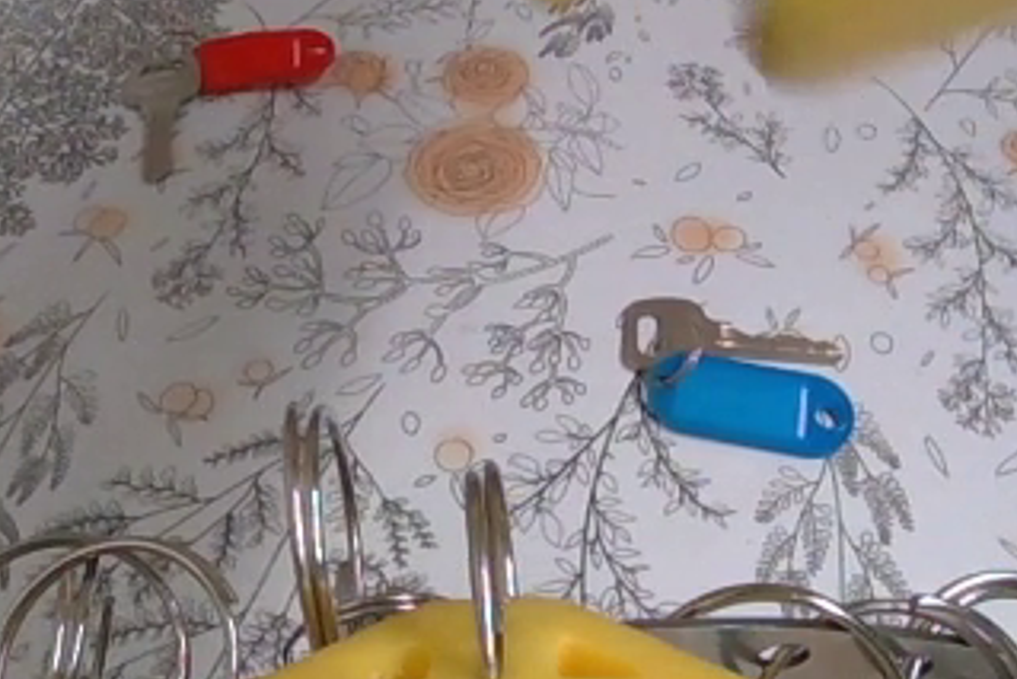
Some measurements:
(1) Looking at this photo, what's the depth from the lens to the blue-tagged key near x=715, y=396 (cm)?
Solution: Approx. 29 cm
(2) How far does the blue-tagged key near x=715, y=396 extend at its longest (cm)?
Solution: Approx. 5 cm
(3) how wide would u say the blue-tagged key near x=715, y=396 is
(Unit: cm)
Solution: Approx. 2 cm
